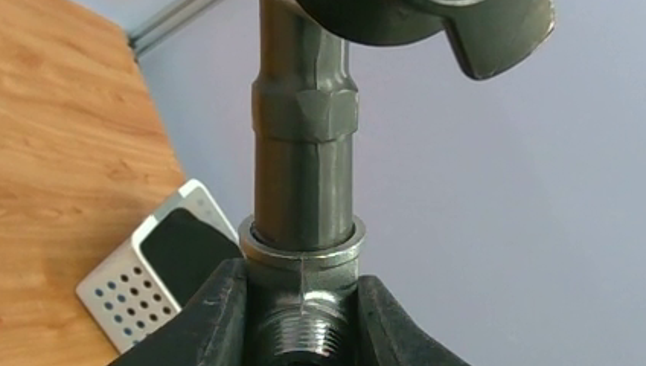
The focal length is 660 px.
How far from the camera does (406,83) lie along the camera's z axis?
3.014ft

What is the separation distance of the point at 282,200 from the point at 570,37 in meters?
0.818

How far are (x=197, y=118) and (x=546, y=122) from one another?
20.15 inches

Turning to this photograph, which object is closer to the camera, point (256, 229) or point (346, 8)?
point (346, 8)

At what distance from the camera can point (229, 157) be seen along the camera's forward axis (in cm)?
99.7

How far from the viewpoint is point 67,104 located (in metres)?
0.746

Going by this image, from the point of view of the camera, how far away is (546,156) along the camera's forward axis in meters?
0.847

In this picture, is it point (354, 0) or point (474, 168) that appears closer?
point (354, 0)

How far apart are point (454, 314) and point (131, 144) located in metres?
0.474

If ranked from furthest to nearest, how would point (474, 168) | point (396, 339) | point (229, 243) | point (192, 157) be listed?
1. point (192, 157)
2. point (474, 168)
3. point (229, 243)
4. point (396, 339)

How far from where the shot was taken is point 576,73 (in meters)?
0.845

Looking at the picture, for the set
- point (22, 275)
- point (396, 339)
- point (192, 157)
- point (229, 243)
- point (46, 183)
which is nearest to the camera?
point (396, 339)

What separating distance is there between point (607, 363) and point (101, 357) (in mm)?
589

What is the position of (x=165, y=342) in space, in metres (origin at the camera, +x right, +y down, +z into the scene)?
(-0.024, 0.024, 0.097)

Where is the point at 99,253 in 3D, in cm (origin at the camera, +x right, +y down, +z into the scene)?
(-22.7, 7.2, 65.8)

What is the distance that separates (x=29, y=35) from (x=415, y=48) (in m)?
0.495

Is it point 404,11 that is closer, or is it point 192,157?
point 404,11

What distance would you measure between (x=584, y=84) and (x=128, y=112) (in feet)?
1.940

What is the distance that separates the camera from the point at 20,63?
70.5 centimetres

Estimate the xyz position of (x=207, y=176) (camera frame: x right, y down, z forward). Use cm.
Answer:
(-17.8, -1.0, 100.5)

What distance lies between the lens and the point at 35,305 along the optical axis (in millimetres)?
542

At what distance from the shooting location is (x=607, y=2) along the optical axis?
0.843 metres

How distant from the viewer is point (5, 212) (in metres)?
0.568
